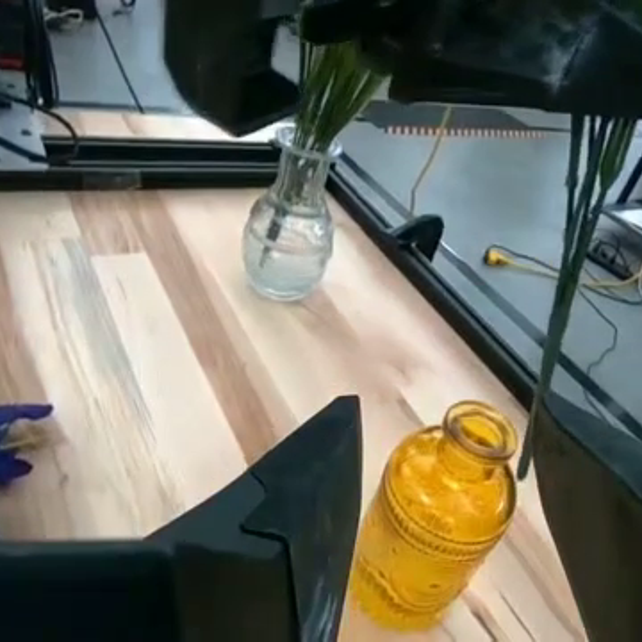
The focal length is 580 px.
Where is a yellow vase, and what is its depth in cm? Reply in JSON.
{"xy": [443, 519], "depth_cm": 24.9}
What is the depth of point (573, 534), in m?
0.089
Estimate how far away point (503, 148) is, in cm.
373.2
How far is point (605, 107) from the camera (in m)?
0.154
